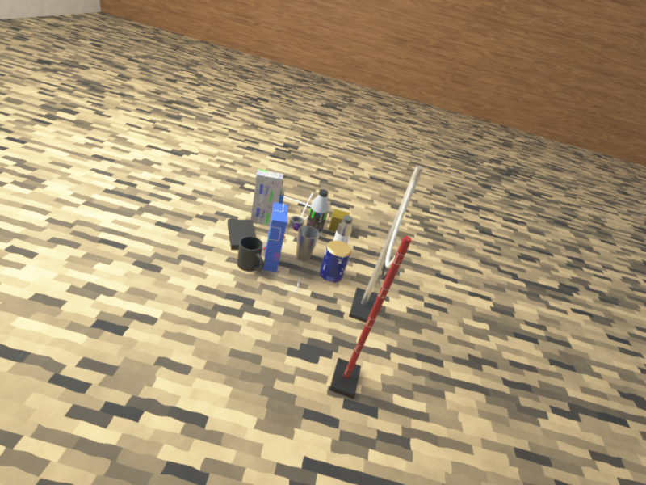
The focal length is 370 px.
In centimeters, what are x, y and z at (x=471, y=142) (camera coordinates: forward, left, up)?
(266.5, -106.2, 71.1)

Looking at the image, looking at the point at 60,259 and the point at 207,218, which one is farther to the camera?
the point at 207,218

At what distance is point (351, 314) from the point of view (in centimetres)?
102.1

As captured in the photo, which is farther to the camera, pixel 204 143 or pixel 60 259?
pixel 204 143

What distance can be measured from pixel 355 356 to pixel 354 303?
0.851 feet

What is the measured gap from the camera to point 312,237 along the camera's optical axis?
1.18 m

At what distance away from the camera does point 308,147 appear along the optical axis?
1.92 metres

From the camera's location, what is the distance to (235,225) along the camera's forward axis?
121.0cm

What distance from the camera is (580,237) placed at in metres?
1.79

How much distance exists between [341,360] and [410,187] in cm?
43.3

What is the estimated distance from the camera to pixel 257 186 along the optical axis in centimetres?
119.5

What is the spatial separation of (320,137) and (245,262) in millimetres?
1220

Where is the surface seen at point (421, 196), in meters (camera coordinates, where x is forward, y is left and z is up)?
(1.752, -0.460, 0.214)

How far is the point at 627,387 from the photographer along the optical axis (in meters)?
1.05

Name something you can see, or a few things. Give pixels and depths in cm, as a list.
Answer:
- cup (306, 243): 112.9 cm
- can (334, 261): 107.4 cm
- box (266, 196): 121.7 cm

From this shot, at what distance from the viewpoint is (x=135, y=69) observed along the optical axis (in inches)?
89.52

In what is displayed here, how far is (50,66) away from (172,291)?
1.84 metres

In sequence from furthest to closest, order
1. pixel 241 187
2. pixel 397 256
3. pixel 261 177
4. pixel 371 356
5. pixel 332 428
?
pixel 241 187, pixel 261 177, pixel 371 356, pixel 332 428, pixel 397 256
